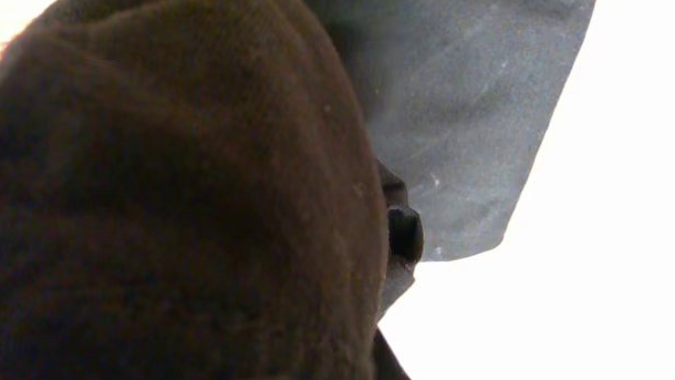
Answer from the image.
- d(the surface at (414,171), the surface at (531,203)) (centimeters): 7.5
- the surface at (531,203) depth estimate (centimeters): 20.8
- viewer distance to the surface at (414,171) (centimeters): 19.2
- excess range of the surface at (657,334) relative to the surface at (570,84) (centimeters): 7.9
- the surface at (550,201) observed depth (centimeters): 20.6
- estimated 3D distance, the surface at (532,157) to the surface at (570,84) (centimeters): 3.9
